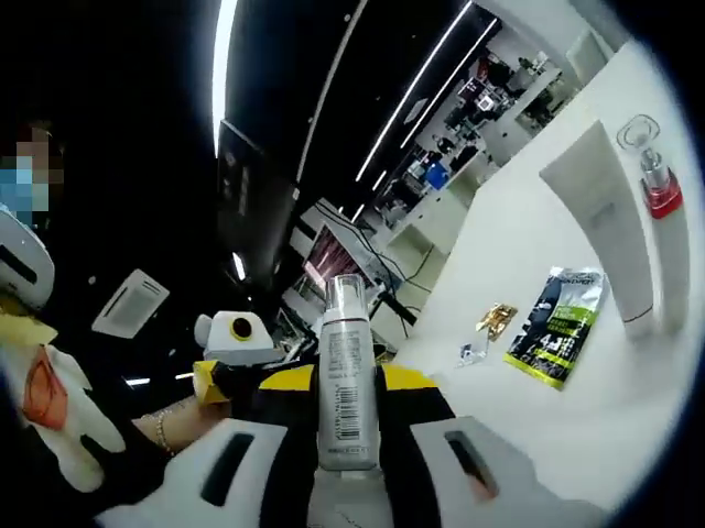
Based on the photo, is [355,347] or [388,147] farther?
[388,147]

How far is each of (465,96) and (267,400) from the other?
18.305 ft

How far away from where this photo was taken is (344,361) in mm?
103

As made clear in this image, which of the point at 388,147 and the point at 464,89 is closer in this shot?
the point at 464,89

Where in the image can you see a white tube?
[611, 237]

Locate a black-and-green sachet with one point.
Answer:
(555, 325)

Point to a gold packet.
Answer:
(495,318)

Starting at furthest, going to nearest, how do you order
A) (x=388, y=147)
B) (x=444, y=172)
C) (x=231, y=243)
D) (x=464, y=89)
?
(x=388, y=147)
(x=464, y=89)
(x=444, y=172)
(x=231, y=243)

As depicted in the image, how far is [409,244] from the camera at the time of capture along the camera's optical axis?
3839mm

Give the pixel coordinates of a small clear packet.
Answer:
[472,353]

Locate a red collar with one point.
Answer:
(663, 197)

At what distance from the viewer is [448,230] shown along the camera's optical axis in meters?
2.745

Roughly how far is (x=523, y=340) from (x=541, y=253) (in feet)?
0.580

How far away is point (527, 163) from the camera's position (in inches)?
23.64

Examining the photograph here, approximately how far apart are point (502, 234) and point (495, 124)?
178.8cm

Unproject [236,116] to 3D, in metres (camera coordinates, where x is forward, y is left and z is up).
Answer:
(1.884, 1.195, 1.582)

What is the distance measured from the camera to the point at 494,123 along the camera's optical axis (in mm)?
1502

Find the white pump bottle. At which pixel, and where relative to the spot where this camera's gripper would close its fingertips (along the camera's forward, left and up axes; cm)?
(346, 374), offset (-2.9, 1.3, 0.5)

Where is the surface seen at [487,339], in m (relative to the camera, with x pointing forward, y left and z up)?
(0.311, -0.220, -0.118)

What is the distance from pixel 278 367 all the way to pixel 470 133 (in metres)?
5.569

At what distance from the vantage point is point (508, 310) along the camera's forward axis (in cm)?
31.0

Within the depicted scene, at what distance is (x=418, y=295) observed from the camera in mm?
3057

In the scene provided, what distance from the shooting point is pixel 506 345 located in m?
0.262
